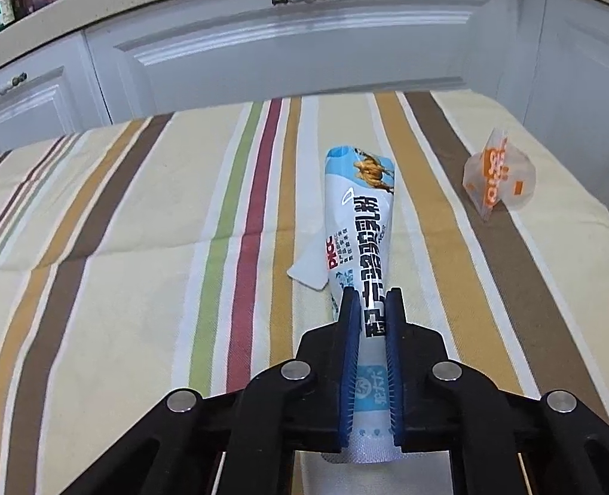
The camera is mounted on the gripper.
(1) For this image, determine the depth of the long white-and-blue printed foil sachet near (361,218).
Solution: About 14.4 cm.
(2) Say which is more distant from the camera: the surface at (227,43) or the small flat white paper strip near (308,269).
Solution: That would be the surface at (227,43).
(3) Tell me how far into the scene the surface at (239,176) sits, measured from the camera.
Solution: Somewhere near 27.9 cm.
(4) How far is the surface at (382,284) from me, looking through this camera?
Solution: Estimated at 12.9 cm.
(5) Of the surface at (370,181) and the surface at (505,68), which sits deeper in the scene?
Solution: It would be the surface at (505,68).
